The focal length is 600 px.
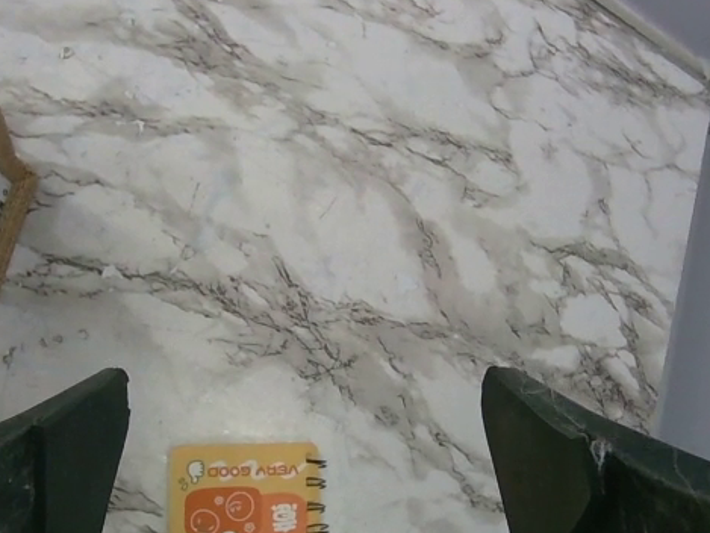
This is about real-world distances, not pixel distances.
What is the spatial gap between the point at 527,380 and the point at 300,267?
24.4 centimetres

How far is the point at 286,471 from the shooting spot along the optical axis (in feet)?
1.026

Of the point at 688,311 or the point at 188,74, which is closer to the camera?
the point at 188,74

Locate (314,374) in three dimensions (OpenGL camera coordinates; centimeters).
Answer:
(-2.4, -6.3, -34.6)

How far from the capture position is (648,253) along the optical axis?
1.556 ft

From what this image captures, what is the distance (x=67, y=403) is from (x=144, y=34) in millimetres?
315

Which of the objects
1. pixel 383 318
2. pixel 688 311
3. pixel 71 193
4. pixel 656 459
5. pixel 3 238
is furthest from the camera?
pixel 688 311

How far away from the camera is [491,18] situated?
1.580ft

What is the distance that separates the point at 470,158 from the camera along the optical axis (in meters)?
0.434

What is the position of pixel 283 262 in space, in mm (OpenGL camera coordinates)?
(-43, 2, -359)

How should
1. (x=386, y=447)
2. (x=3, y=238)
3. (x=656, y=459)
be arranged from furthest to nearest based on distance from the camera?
1. (x=386, y=447)
2. (x=3, y=238)
3. (x=656, y=459)

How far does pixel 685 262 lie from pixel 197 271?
402mm

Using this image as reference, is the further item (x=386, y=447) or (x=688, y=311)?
(x=688, y=311)

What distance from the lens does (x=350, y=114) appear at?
1.333ft

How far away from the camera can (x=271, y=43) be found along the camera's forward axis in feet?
1.311

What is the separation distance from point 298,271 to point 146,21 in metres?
0.181

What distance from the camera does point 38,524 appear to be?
0.314 ft

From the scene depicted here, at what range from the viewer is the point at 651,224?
485 mm

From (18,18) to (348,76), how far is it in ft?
0.666

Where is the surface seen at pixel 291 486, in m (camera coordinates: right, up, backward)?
(-0.034, -0.118, -0.312)

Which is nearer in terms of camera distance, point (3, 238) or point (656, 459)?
point (656, 459)

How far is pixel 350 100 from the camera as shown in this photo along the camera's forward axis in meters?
0.410

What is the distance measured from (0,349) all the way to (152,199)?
0.371 ft
